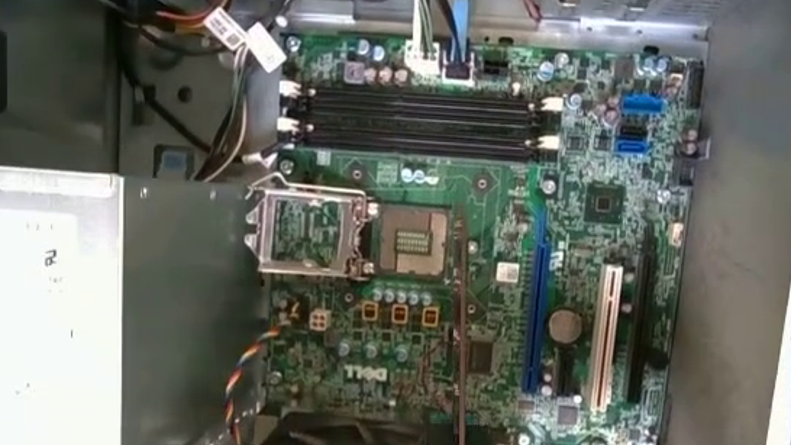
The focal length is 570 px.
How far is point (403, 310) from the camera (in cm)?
34.8
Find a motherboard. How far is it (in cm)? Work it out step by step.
Pixel: (478, 216)
Edge pixels: (261, 201), (680, 267)
Size in pixels = √((680 − 261)² + (267 − 201)²) = 424 px
True size ≈ 24.8 cm
Depth = focal length × true size ÷ size in pixels = 570 × 24.8 ÷ 424 = 33.3 cm
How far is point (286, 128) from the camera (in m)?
0.33
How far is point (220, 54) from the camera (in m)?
0.35
